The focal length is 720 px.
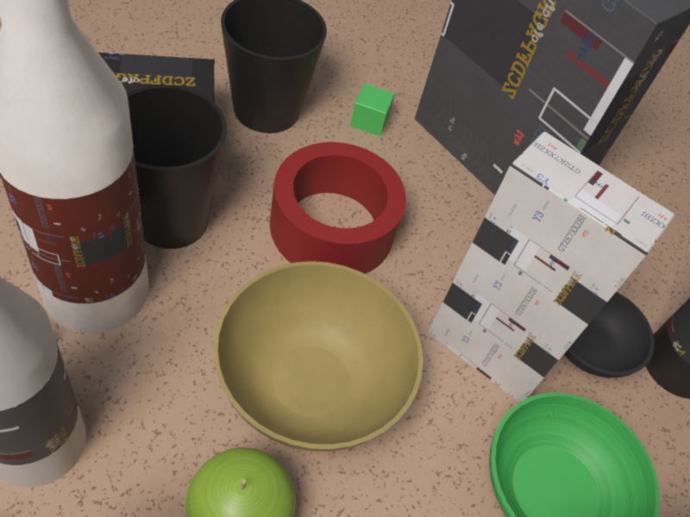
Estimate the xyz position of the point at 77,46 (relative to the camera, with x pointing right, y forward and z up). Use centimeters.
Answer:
(-13.3, 35.9, 10.5)

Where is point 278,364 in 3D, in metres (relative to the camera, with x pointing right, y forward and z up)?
(-0.048, 0.526, -0.077)

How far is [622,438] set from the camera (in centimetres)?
50.6

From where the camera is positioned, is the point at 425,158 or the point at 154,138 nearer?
the point at 154,138

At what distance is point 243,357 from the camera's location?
50.9cm

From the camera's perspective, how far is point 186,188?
19.96 inches

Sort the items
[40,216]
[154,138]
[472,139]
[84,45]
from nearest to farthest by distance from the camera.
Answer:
1. [84,45]
2. [40,216]
3. [154,138]
4. [472,139]

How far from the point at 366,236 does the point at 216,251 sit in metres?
0.12

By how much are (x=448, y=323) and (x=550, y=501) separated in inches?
5.56

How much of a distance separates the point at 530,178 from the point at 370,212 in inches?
9.16

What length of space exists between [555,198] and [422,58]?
403mm

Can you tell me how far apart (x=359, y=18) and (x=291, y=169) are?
0.29 metres

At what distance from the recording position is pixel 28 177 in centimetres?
38.9

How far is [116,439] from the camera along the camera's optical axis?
48.0 cm

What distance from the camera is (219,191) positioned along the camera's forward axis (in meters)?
0.62

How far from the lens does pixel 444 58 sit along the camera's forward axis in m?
0.64

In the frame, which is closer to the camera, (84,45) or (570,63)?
(84,45)

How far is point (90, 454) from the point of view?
0.47 metres

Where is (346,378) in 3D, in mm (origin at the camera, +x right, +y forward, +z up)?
(1, 527, -88)

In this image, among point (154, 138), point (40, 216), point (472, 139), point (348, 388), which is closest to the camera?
point (40, 216)

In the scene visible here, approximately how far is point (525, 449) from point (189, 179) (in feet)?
1.00

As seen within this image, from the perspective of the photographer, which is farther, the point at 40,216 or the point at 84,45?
the point at 40,216

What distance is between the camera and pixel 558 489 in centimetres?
50.3
